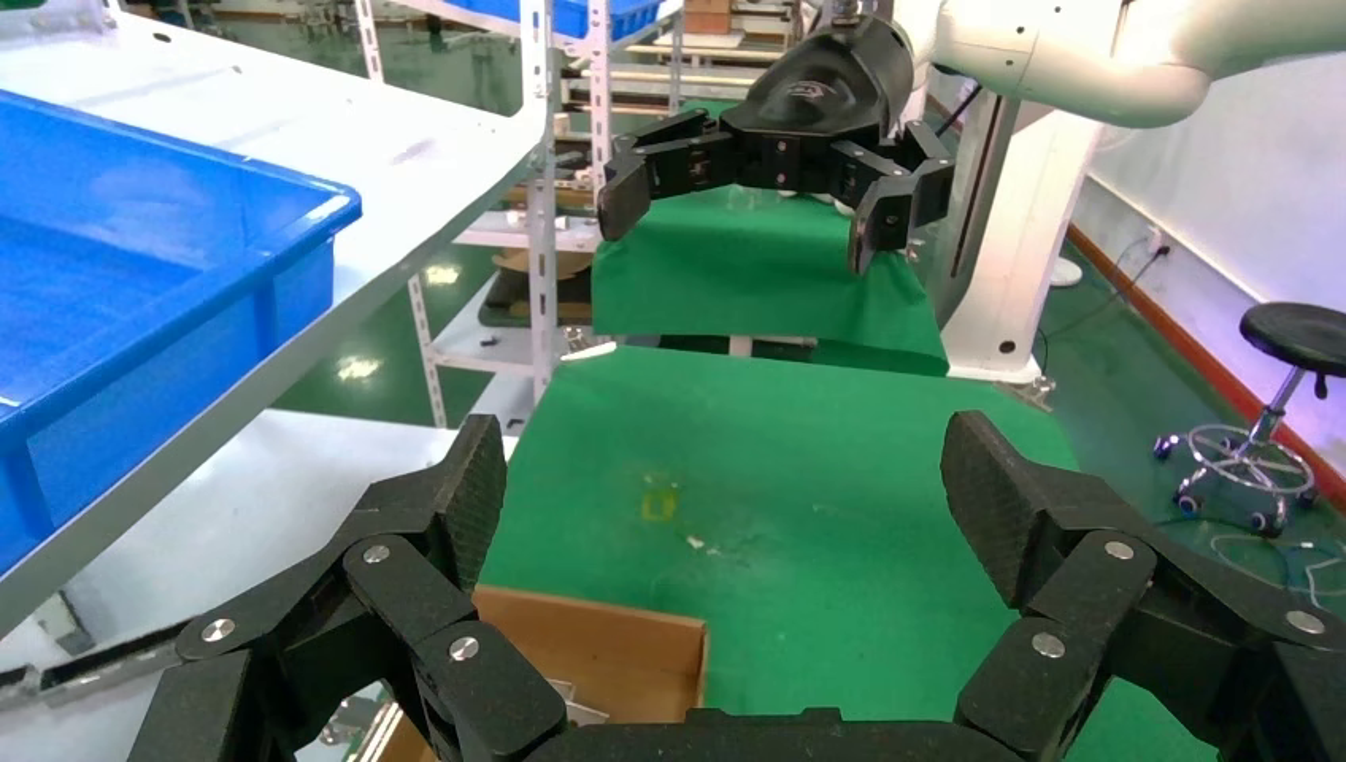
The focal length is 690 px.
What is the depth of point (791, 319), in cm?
138.1
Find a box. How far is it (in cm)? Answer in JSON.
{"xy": [629, 651], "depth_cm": 51.0}
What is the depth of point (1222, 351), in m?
2.458
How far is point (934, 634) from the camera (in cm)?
55.2
